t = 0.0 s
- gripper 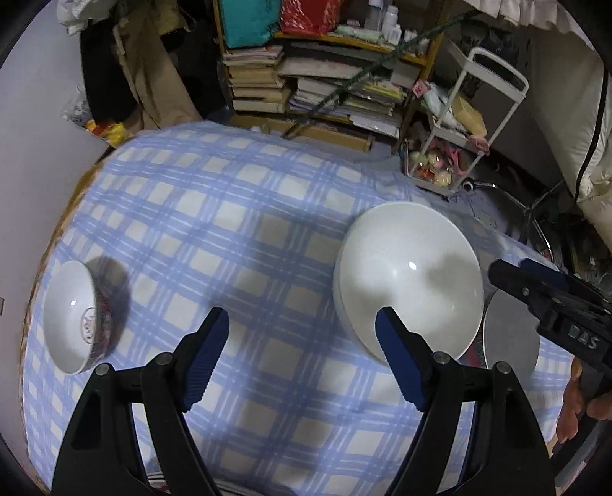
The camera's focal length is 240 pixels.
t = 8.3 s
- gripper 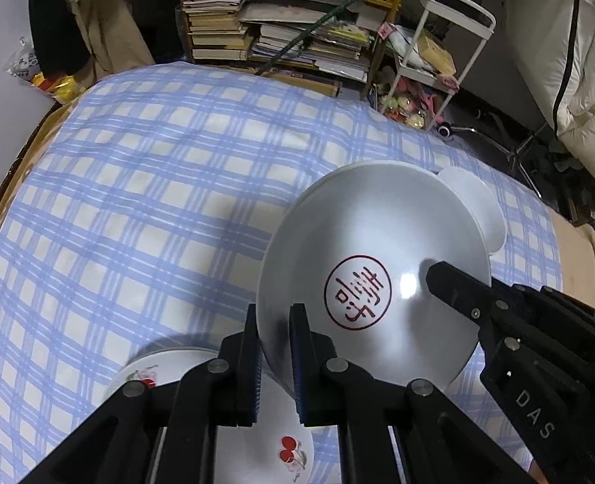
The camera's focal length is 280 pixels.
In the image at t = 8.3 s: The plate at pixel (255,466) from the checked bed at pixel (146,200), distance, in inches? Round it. 11 in.
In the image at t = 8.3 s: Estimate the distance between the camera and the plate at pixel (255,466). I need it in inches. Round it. 7 in.
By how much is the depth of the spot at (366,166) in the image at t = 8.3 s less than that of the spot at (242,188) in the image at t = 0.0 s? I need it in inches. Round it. 5 in.
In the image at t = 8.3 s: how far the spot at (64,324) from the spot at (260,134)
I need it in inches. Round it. 12 in.
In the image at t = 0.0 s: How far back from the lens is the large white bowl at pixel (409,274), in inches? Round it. 8 in.
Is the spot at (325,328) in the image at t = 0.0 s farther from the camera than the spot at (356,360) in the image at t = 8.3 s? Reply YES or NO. YES.
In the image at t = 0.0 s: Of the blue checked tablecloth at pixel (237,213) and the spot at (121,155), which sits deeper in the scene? The spot at (121,155).
